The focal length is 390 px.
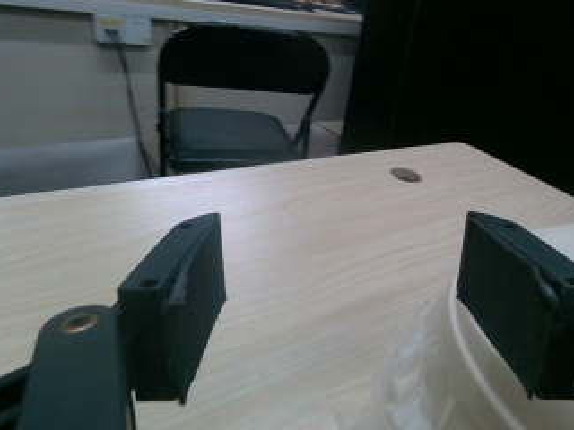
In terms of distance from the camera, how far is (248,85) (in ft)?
3.387

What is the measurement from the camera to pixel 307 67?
101.7 cm

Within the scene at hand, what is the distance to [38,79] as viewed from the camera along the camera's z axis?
1234 millimetres

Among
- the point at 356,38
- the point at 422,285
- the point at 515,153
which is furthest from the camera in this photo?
the point at 356,38

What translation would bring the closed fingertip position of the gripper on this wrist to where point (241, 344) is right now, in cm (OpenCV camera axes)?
(-4.9, 9.2, 18.6)

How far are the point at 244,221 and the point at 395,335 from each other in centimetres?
20.3

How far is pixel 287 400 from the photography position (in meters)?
0.265

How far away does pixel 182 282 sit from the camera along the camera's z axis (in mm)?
75

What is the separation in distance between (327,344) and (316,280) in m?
0.075

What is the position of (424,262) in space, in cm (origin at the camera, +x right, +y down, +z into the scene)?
(15.0, 5.2, 41.8)

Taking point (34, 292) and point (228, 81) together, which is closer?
point (34, 292)

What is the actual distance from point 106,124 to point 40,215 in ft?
3.659

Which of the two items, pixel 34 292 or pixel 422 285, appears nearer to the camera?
pixel 34 292

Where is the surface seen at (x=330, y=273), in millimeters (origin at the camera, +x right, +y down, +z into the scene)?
(44, 57, 383)

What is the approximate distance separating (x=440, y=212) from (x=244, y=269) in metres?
0.294

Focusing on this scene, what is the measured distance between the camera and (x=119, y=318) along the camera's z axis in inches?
2.71

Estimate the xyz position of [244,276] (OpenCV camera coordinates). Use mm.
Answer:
(-38, 57, 364)

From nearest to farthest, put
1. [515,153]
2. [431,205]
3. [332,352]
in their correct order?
[332,352] → [431,205] → [515,153]

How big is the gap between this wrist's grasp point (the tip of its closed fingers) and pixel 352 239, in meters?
0.330

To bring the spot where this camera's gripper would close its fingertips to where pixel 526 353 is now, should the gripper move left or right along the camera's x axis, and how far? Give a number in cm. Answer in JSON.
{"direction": "right", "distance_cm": 3.2}

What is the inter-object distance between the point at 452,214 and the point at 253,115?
3.298 ft

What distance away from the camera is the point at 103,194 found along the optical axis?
1.467ft

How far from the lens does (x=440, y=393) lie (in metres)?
0.147

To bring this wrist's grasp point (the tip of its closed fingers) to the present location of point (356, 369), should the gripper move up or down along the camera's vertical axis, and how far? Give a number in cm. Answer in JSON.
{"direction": "down", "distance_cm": 11.0}

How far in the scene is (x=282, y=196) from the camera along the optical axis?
1.634ft

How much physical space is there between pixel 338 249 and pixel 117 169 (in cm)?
134.8

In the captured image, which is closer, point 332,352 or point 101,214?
point 332,352
